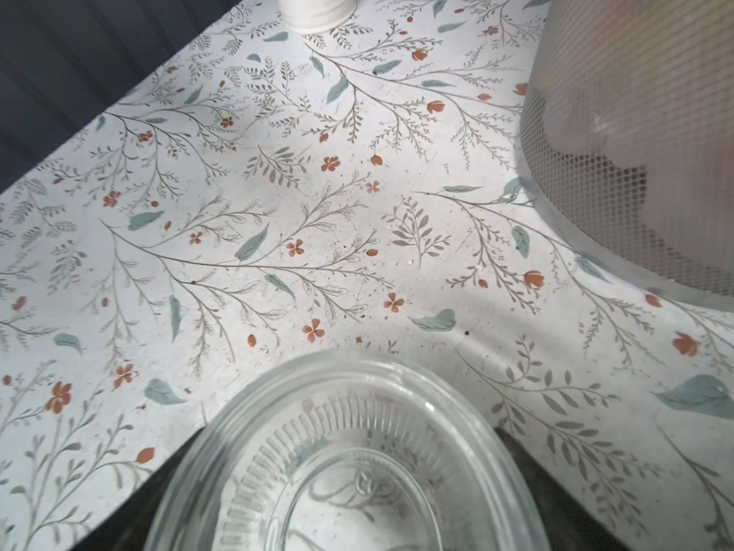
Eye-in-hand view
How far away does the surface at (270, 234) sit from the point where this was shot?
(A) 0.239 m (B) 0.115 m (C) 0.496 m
(A)
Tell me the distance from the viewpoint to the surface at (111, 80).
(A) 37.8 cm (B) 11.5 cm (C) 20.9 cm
(A)
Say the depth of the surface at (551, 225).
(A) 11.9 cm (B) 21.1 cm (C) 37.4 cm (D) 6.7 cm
(B)
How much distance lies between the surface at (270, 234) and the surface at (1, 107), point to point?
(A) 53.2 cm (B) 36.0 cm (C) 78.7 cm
(B)
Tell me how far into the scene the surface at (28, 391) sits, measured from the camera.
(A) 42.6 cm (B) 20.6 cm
(B)
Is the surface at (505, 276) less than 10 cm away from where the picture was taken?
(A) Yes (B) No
(B)
